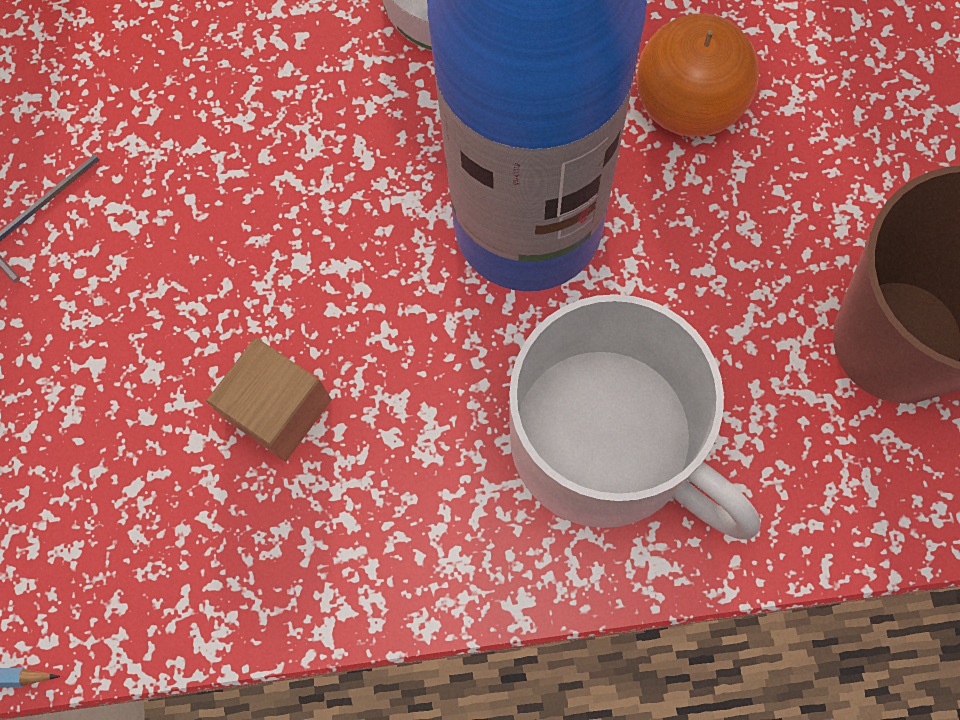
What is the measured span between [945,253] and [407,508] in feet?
0.910

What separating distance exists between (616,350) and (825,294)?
4.32 inches

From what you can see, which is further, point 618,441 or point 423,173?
point 423,173

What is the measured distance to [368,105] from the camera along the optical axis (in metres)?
0.575

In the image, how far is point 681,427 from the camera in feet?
1.693

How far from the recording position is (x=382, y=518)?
1.678ft

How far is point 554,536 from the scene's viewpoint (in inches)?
19.95

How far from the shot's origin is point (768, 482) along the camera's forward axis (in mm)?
511

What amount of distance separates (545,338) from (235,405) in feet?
0.471

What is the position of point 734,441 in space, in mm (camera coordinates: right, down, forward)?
(121, 39, 517)

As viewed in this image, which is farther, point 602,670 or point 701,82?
point 602,670

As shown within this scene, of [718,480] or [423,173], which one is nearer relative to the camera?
[718,480]

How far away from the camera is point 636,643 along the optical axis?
47.16 inches

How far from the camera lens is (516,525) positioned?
0.509 metres

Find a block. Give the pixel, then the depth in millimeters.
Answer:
(270, 398), 491 millimeters

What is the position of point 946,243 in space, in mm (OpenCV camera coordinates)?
(214, -53, 497)

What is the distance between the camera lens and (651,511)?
49.1 cm

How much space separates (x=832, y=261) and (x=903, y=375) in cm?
9.5
